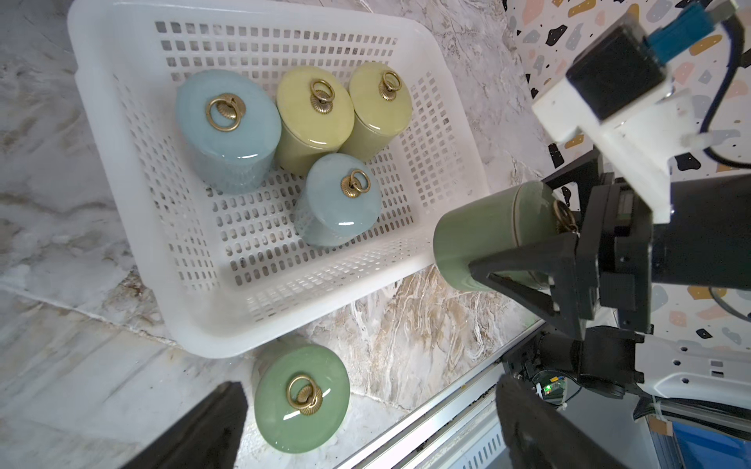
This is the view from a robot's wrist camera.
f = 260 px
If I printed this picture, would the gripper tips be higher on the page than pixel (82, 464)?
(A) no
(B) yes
(B)
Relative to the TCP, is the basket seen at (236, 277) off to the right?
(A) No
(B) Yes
(A)
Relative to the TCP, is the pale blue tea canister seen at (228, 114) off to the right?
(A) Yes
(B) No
(B)
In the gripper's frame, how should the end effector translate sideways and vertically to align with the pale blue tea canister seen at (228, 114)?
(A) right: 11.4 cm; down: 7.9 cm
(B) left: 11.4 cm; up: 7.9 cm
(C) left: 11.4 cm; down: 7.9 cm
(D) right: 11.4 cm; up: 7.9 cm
(B)
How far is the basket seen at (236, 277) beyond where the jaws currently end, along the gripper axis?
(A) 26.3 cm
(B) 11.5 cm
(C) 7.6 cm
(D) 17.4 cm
(D)
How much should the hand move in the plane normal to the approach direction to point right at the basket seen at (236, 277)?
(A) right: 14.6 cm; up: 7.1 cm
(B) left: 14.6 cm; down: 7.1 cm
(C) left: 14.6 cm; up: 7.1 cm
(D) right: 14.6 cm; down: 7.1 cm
(B)
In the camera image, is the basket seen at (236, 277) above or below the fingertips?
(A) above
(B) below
(A)
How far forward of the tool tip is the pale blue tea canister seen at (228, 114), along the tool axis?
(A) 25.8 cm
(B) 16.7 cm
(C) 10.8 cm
(B)
